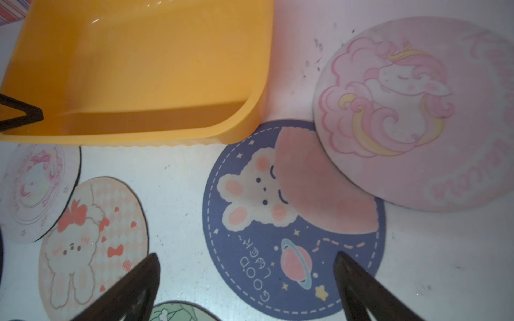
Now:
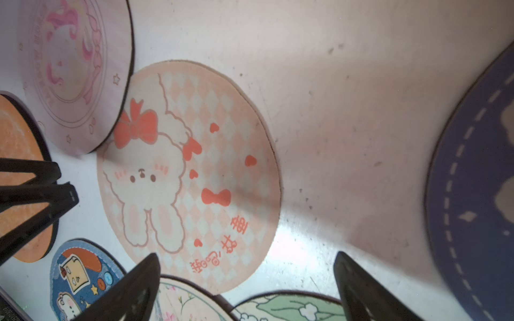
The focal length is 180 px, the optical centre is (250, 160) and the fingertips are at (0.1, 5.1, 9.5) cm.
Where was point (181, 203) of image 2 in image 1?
[94, 261]
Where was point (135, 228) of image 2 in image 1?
[60, 292]
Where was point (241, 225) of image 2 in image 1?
[128, 265]
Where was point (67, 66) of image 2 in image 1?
[36, 184]
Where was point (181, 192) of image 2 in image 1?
[95, 253]
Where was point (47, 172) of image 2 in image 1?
out of view
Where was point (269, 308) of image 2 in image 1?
out of view
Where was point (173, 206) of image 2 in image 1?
[89, 265]
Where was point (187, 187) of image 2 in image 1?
[99, 249]
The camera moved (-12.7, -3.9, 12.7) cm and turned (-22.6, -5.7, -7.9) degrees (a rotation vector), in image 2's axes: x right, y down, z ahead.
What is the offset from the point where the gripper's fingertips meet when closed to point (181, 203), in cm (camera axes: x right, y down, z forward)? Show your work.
In image 1: (94, 261)
Lens distortion: small
Without the rotation = (94, 261) rotated by (22.6, 5.7, 7.9) degrees = (130, 161)
Parallax in x = 130 - 181 = -51 px
Pixels from centre = 130 - 250 = -120 px
Depth = (focal length * move right - pixels from centre * move ahead) / parallax = (180 * (-12.7) - (-120) * 12.7) / (-51) = (-2286 - (-1524)) / (-51) = -762 / (-51) = 14.9 cm
Right of the camera ~ -5.7 cm
Down from the camera ~ 3.4 cm
From the fingertips = (right, down, depth) - fingertips = (-5.7, 3.4, 14.9) - (0.1, 5.1, 9.5) = (-5.8, -1.7, 5.4) cm
Between the fingers? no
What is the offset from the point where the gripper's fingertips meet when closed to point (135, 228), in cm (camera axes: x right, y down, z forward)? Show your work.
In image 1: (60, 292)
Lens distortion: small, but non-square pixels can throw off triangulation
Depth by eye ~ 17.4 cm
Right of the camera ~ -11.0 cm
Down from the camera ~ 6.2 cm
From the fingertips = (right, down, depth) - fingertips = (-11.0, 6.2, 17.4) - (0.1, 5.1, 9.5) = (-11.1, 1.1, 7.9) cm
Between the fingers? no
